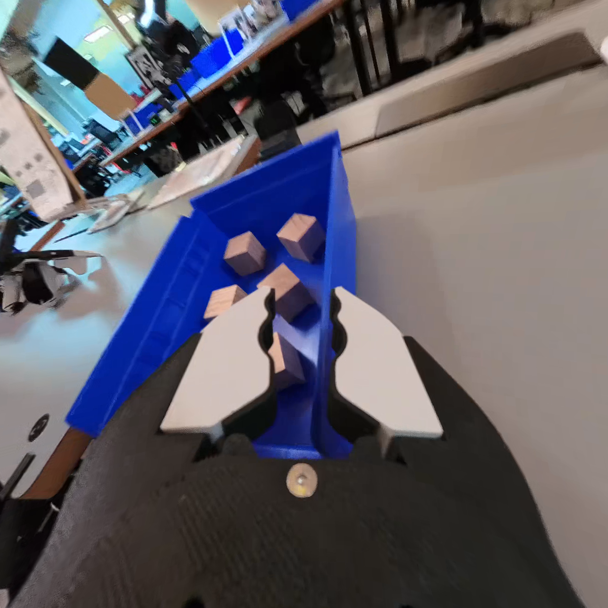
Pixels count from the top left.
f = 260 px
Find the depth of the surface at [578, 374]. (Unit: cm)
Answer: Approximately 16 centimetres
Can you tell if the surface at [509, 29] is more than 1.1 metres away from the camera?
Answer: Yes
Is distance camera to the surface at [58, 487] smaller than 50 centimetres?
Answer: Yes
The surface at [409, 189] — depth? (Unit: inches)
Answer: Approximately 12 inches
